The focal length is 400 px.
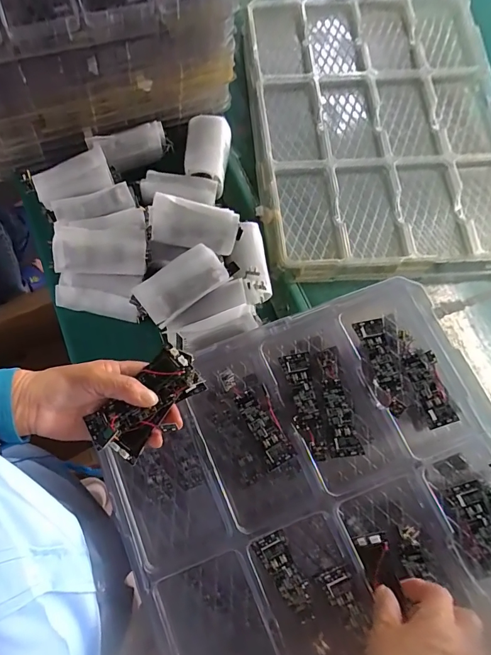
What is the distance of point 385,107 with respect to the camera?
0.773m

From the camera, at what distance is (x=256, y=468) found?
1.369 feet

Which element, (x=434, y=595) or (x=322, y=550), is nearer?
(x=434, y=595)

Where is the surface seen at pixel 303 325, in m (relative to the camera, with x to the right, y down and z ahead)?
(0.060, 0.001, 0.478)

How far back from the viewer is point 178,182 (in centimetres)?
62.4

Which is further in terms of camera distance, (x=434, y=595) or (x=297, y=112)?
(x=297, y=112)

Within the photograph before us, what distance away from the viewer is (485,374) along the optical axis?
640mm

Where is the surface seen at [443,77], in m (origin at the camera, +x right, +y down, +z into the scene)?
(0.332, -0.430, 0.819)

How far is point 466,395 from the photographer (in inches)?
19.32

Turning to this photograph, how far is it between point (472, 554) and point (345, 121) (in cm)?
66.4

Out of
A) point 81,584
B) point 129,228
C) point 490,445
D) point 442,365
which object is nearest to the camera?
point 81,584

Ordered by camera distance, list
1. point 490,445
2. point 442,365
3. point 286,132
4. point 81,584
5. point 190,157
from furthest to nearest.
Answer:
point 286,132
point 190,157
point 442,365
point 490,445
point 81,584

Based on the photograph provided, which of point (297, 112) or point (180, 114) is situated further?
point (297, 112)

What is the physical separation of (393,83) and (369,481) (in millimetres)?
692

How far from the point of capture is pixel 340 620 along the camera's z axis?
1.192ft

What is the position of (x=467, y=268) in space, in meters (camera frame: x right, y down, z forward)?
(0.325, -0.081, 0.682)

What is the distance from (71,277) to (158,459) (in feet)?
0.924

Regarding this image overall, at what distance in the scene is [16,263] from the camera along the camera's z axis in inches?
42.71

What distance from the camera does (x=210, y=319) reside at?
511 mm

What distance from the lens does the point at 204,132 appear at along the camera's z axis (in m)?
0.655

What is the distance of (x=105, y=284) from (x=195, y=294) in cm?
13.4

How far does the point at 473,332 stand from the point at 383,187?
0.861 ft

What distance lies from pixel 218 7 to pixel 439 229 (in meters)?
0.442
